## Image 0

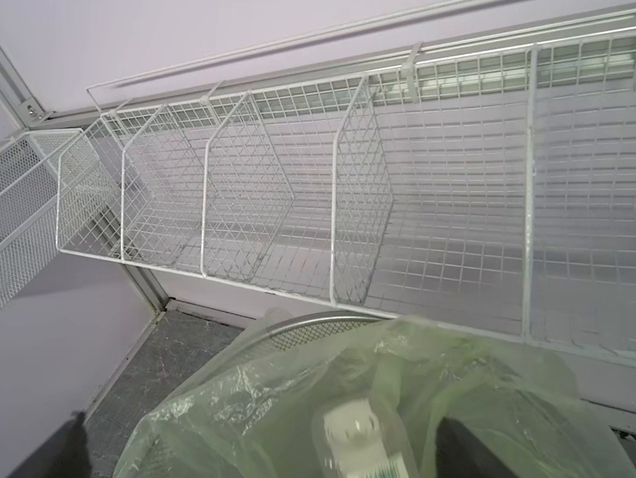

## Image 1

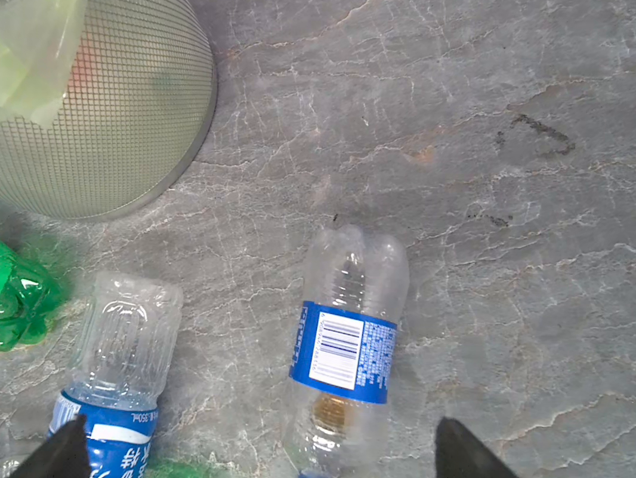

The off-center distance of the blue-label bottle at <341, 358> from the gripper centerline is 46 mm right.
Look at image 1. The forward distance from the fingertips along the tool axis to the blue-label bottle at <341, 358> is 99 mm.
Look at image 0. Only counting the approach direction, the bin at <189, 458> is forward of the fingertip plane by 112 mm.
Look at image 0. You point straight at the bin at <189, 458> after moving 46 mm left and 173 mm down.
